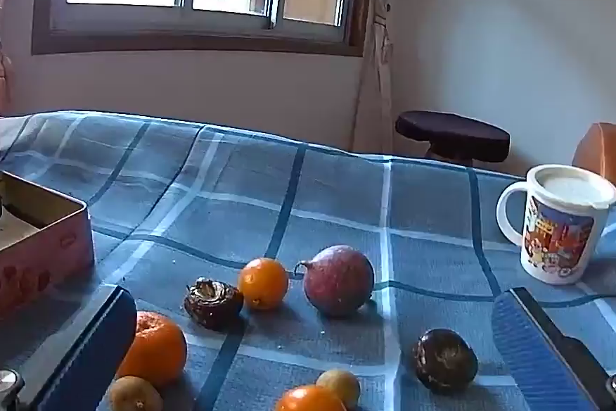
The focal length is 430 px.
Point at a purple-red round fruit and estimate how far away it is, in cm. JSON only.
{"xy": [338, 279], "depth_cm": 28.7}
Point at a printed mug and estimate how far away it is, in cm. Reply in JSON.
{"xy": [555, 228], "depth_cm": 34.9}
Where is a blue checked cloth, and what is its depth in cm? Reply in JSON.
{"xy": [235, 188], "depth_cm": 46.4}
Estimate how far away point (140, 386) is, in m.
0.184
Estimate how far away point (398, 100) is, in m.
2.715
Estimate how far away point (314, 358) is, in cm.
25.4
